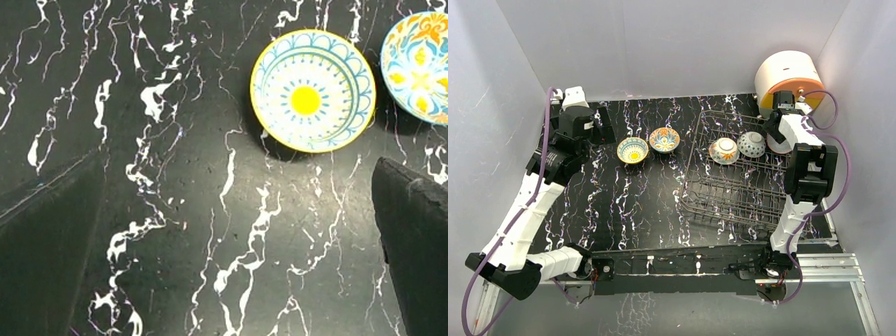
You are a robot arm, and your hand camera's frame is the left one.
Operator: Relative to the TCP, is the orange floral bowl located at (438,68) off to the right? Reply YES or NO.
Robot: YES
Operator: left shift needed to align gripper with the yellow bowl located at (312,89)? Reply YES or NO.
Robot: NO
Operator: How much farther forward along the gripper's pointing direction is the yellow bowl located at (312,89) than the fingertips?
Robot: That'd be 243 millimetres.
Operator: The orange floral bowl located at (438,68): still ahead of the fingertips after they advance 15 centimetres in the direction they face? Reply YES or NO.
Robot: YES
